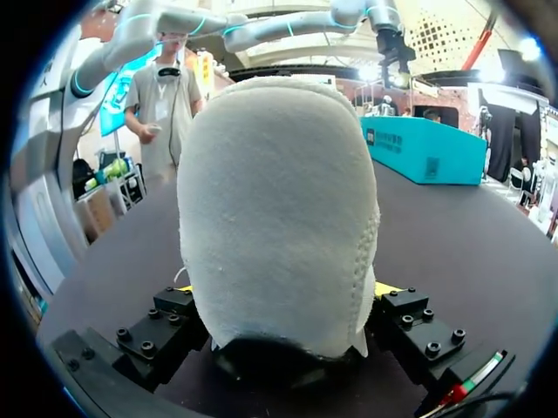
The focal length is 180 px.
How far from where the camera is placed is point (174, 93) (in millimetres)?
685

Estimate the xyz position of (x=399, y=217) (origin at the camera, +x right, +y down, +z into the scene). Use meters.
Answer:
(0.143, 0.004, 0.213)

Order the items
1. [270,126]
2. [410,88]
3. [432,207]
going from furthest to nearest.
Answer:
[410,88] → [432,207] → [270,126]

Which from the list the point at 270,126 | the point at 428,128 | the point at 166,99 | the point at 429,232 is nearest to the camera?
the point at 270,126

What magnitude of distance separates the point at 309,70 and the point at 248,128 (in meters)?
6.943

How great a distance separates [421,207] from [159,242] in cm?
37.7

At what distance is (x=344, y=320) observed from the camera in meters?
0.048

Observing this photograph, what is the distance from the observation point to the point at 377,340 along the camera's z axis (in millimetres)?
68

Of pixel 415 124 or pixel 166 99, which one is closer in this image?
pixel 415 124

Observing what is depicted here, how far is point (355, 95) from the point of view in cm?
482.1

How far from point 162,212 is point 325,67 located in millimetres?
6799

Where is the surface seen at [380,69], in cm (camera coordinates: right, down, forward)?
(290.0, -474.1, 405.3)

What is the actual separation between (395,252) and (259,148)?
168mm

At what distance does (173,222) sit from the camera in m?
0.238

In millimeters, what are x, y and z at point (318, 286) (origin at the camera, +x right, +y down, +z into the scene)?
(7, 19, 45)

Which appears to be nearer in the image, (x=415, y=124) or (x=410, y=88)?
(x=415, y=124)

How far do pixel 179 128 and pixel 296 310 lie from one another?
1.042 m

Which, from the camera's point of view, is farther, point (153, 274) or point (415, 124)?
point (415, 124)

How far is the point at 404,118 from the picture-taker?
12.54 inches

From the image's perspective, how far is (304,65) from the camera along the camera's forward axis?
4806mm

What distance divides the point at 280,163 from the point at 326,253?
0.025m

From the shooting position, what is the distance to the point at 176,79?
661 millimetres

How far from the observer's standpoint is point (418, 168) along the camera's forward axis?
0.311 m
